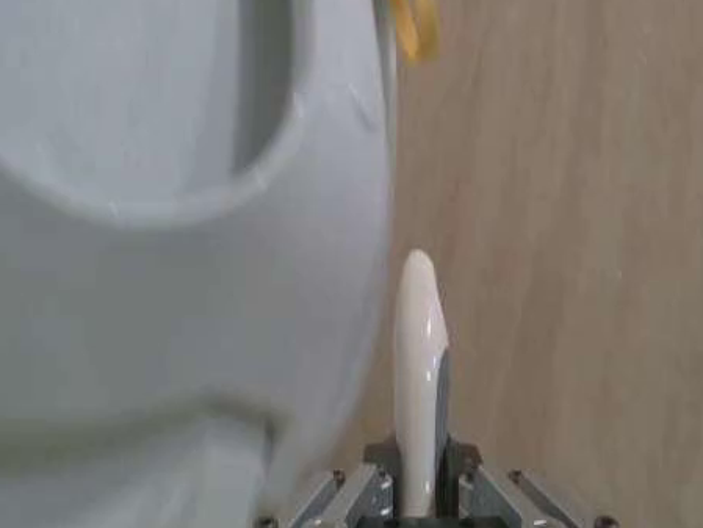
What's the distance from my viewpoint to pixel 296,320, in mm?
=> Around 287 mm.
Determine whether pixel 512,115 is positioned at a distance of less than 400 mm from the camera. Return a boolean.
=> False
Pick the nearer of pixel 520,130 and pixel 309,270.
=> Pixel 309,270.
Need the closer of pixel 522,207 and pixel 462,486 to the camera.
=> Pixel 462,486.
Looking at this photo, what's the depth of pixel 373,93, in mm?
=> Around 329 mm.
In three-dimensional space, how far apart are pixel 520,130 and pixel 462,486, in mm?
=> Around 565 mm.
